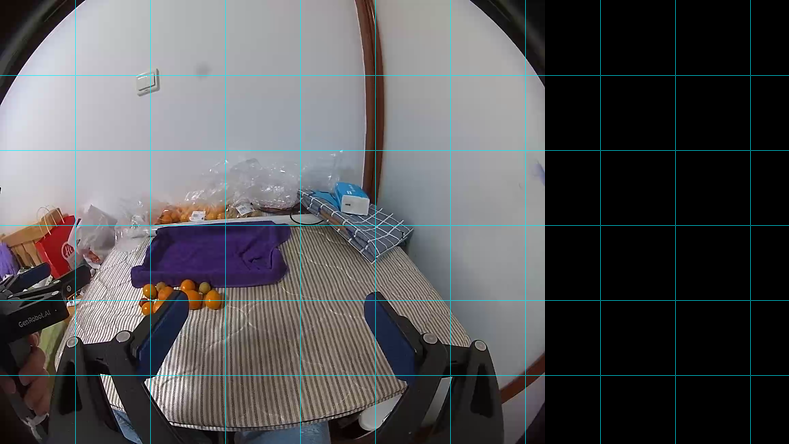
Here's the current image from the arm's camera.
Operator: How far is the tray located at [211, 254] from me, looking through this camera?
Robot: 51.9 cm
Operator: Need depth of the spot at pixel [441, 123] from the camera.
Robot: 35.1 cm
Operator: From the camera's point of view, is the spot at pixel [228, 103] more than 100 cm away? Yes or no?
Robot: No
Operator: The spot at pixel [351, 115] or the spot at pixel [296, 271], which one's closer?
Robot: The spot at pixel [296, 271]
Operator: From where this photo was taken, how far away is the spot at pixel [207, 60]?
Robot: 49.2 cm
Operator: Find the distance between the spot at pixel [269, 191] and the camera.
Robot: 68.7 cm
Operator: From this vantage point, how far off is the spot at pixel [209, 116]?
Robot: 59.9 cm
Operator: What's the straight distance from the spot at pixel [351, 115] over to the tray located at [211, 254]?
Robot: 66.9 cm
